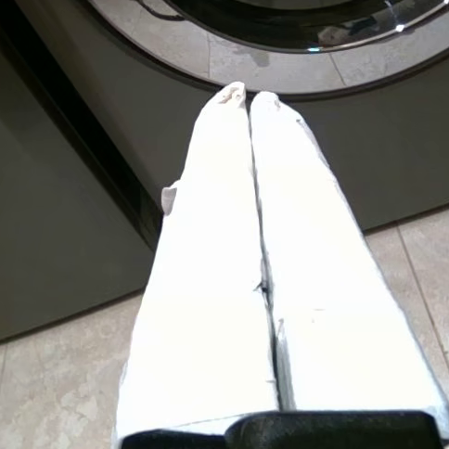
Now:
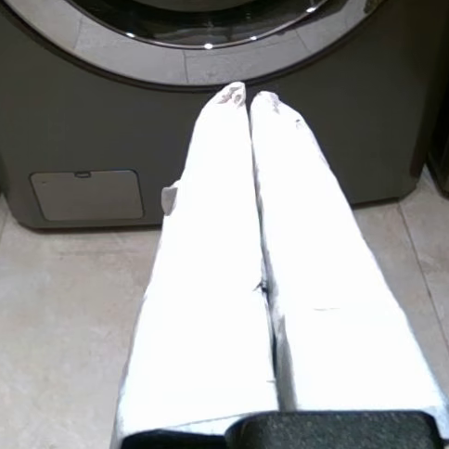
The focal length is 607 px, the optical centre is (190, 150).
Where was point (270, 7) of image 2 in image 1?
out of view
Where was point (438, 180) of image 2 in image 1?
out of view
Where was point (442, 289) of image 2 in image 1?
out of view
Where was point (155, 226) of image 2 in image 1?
hidden
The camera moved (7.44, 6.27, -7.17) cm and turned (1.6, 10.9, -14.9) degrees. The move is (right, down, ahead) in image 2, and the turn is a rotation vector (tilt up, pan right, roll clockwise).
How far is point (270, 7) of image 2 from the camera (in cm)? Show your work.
Same point in image 1: out of view, so can't triangulate
Depth ~ 72.9 cm
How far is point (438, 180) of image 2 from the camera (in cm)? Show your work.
Same point in image 1: out of view, so can't triangulate
Depth ~ 101.1 cm
